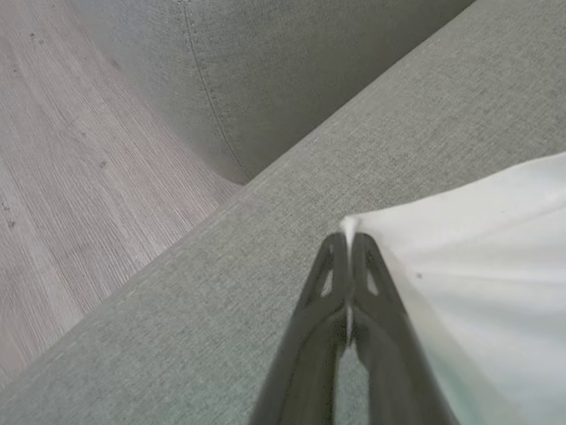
depth at the spot at pixel (301, 32): 0.285 m
farthest of the spot at pixel (101, 418) and the spot at pixel (5, 263): The spot at pixel (5, 263)
Distance (the spot at pixel (5, 263), the spot at pixel (215, 329)): 0.611 m
